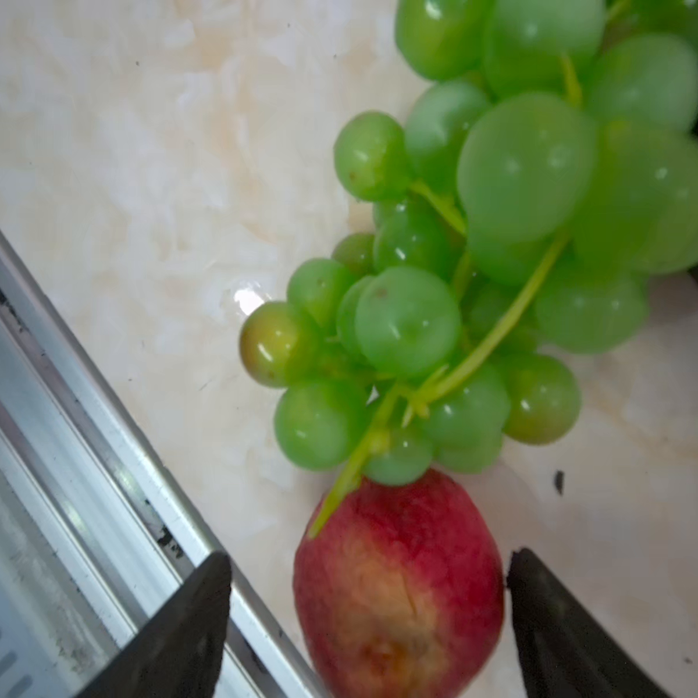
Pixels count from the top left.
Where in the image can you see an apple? (398, 593)
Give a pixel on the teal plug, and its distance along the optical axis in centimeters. not found
